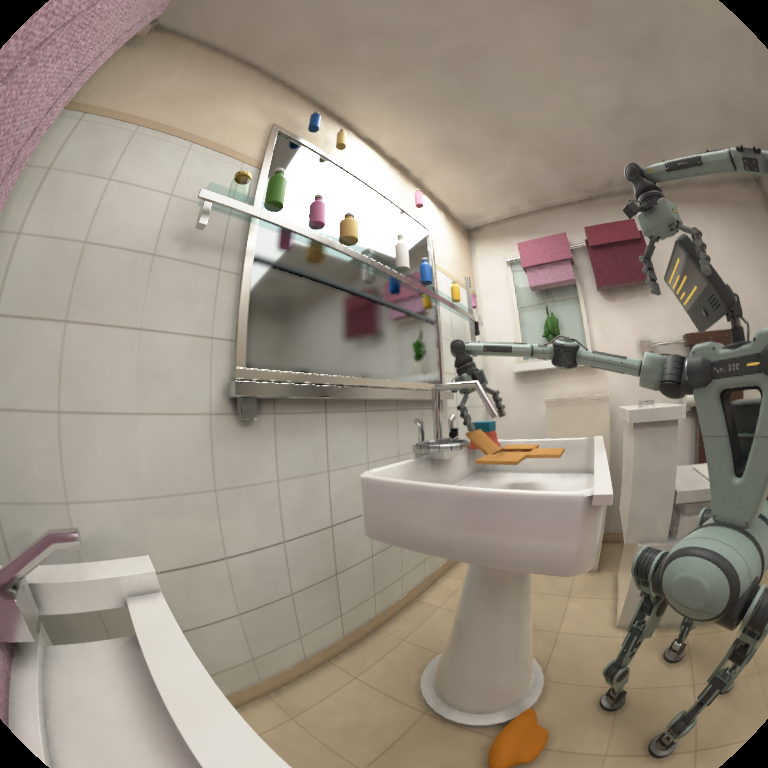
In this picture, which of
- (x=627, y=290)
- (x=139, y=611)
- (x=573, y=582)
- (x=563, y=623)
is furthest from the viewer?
(x=627, y=290)

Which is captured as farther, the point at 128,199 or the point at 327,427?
the point at 327,427

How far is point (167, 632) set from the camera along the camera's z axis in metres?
0.281

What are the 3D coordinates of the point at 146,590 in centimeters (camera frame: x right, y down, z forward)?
(-45.0, 39.2, 36.3)

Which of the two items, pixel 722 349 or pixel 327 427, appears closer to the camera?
pixel 722 349

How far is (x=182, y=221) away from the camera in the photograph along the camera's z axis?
63.4cm

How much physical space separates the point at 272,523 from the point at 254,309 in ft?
2.063

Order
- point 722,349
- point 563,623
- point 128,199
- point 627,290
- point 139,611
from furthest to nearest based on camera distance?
point 627,290 > point 563,623 > point 128,199 > point 722,349 > point 139,611

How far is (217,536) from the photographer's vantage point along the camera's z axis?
66.2 cm

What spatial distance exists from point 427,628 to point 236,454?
1120 mm

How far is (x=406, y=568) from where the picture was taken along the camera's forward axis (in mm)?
1282

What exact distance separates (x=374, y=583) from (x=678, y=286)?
146.7 cm

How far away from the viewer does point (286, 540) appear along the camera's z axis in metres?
0.828

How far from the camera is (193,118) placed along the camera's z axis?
598 mm

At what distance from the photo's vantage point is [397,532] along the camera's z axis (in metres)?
0.539

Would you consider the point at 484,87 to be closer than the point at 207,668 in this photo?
No

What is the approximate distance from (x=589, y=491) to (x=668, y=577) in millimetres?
408

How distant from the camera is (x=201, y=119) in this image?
62.1 centimetres

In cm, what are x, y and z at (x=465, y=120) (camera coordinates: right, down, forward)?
(42.7, -138.2, 115.3)

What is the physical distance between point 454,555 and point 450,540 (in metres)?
0.029

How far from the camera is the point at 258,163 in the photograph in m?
0.817

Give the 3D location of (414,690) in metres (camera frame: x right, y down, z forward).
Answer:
(0.106, 1.060, 0.680)

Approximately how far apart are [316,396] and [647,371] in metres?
0.949
